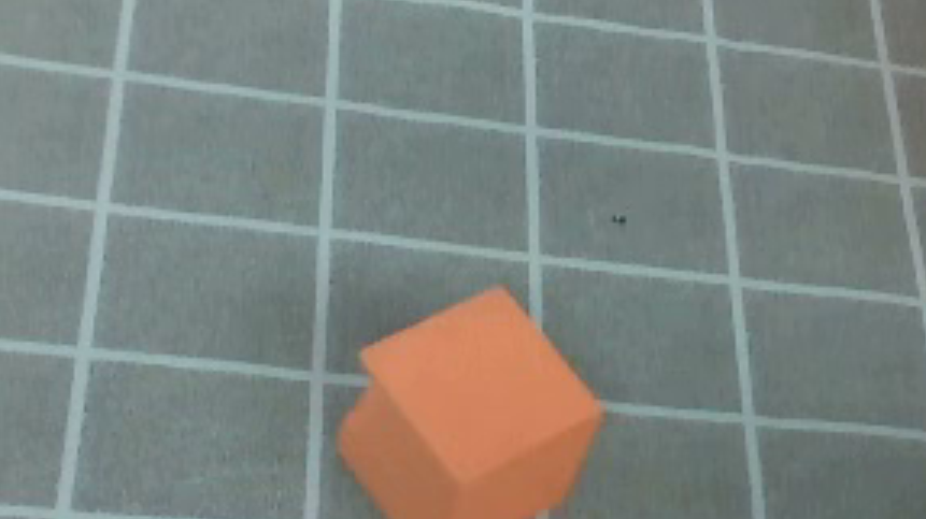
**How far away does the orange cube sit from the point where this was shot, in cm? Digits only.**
37.9

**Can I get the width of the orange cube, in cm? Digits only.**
4.9

